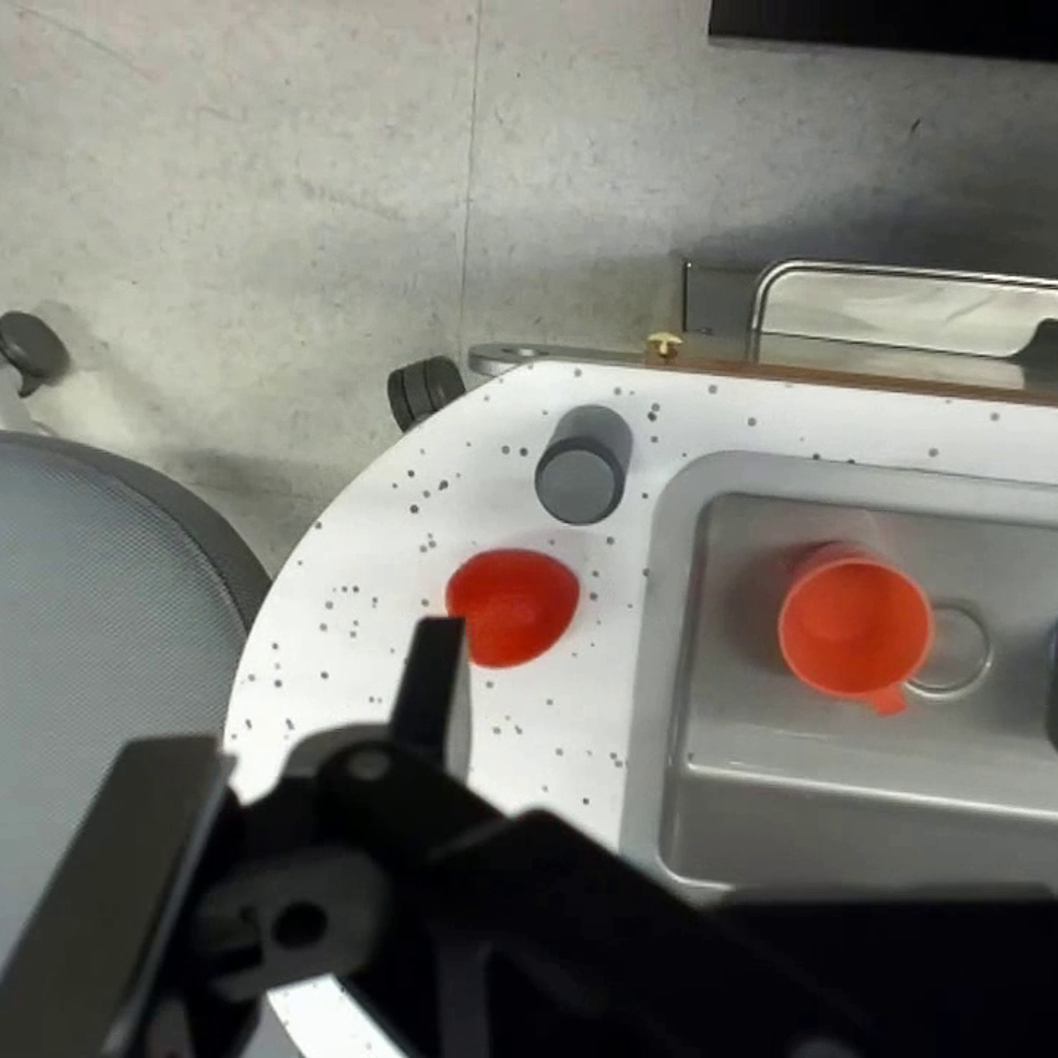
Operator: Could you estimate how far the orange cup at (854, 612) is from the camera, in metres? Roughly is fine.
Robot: 0.43
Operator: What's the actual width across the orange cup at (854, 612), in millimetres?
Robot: 58
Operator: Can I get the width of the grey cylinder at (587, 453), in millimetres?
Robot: 26
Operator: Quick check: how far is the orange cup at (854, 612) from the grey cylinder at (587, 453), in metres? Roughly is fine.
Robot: 0.16
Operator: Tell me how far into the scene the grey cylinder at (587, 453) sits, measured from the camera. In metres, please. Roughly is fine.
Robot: 0.32
